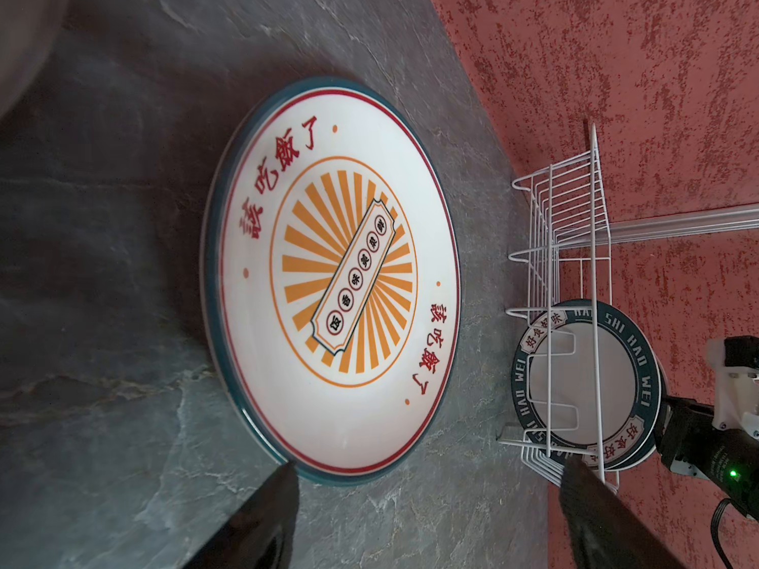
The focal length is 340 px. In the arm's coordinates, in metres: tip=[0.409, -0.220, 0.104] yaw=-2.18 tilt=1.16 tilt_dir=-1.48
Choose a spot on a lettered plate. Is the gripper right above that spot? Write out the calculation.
Lettered plate: pixel (331, 278)
Going straight down, the gripper lands at: (263, 447)
Gap right in the picture ≈ 0.047 m
Gap up in the picture ≈ 0.068 m
Picture right, in the arm's axes = (cos(yaw), sin(yaw)) = (cos(-2.18), sin(-2.18)) = (-0.572, -0.820)
Picture up, in the arm's axes = (-sin(yaw), cos(yaw)) = (0.820, -0.572)
Move = gap right × picture right + gap up × picture up = 0.047 × (-0.572, -0.820) + 0.068 × (0.820, -0.572) = (0.029, -0.077) m
Goal = tip + move = (0.409, -0.220) + (0.029, -0.077) = (0.438, -0.297) m
Length of the move = √(0.029² + (-0.077)²) = 0.082 m
Lined up (within 0.02 m)? 0.082 ≥ 0.02, so no
